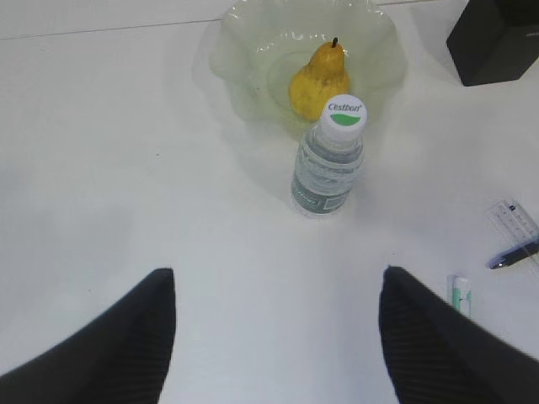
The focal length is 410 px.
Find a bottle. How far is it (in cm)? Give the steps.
Pixel: (330, 151)
Opposite edges: (299, 147), (362, 161)
Size in pixels = √((362 - 299)² + (161 - 147)²) = 65 px
Actual size ≈ 5.3 cm
Distance = focal length × actual size / size in pixels = 410 × 5.3 / 65 = 33.4 cm
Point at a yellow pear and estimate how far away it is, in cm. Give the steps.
Pixel: (322, 79)
Opposite edges: (293, 109), (344, 59)
Size in pixels = √((344 - 293)² + (109 - 59)²) = 71 px
Actual size ≈ 7.6 cm
Distance = focal length × actual size / size in pixels = 410 × 7.6 / 71 = 43.9 cm
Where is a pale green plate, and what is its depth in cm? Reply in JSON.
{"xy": [270, 37], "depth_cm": 52.3}
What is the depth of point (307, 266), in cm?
43.0
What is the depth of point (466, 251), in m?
0.436
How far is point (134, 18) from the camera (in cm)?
55.2
